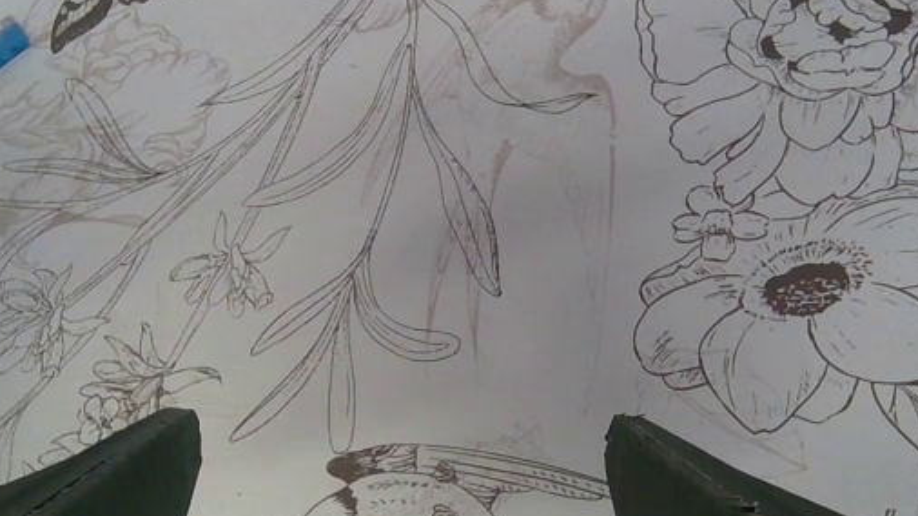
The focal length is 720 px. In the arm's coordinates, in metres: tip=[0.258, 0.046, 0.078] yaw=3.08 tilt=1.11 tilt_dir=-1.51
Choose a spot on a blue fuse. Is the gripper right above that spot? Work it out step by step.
Blue fuse: at (9, 40)
Going straight down, the gripper lands at: (453, 453)
Offset right in the picture ~ -0.179 m
Offset up in the picture ~ 0.169 m
Picture right, in the arm's axes = (cos(yaw), sin(yaw)) = (cos(3.08), sin(3.08)) = (-0.998, 0.062)
Picture up, in the arm's axes = (-sin(yaw), cos(yaw)) = (-0.062, -0.998)
Move = offset right * picture right + offset up * picture up = -0.179 * (-0.998, 0.062) + 0.169 * (-0.062, -0.998) = (0.168, -0.180) m
Goal = tip + move = (0.258, 0.046) + (0.168, -0.180) = (0.426, -0.134) m
Distance to move = sqrt(0.168**2 + (-0.180)**2) = 0.246 m
Lined up (within 0.02 m)? 0.246 >= 0.02, so no
